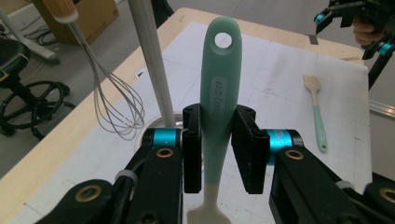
Q: Is the spatula at pixel (219, 94) out past 20 cm from the camera?
A: no
Q: Find the distance between the surface at (44, 146) and the camera. Report lengths in centimeters. Number only.
A: 39.4
Q: Please tell me whether the surface at (47, 45) or the surface at (83, 148) is farther from the camera.
A: surface at (47, 45)
Q: The surface at (105, 84) is how far from the camera, in centimeters? Number only.
A: 49.3
Q: Could you figure out which of the surface at (270, 51) and the surface at (16, 98) is farther away?
A: surface at (16, 98)
